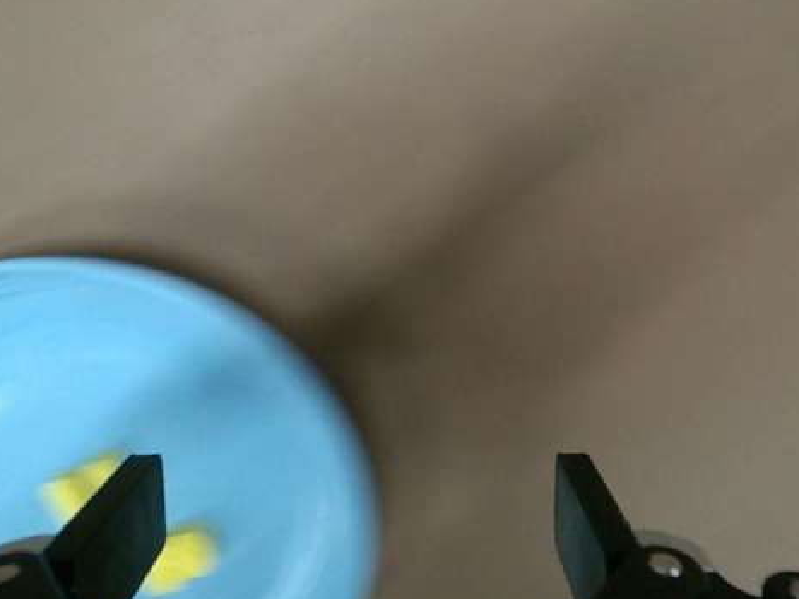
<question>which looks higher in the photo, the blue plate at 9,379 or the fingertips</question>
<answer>the blue plate at 9,379</answer>
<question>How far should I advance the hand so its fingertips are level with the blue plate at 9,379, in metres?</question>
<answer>about 0.058 metres</answer>
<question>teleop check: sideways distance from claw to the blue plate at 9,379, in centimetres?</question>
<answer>12.3 centimetres left</answer>
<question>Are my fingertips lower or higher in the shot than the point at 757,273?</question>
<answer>lower</answer>
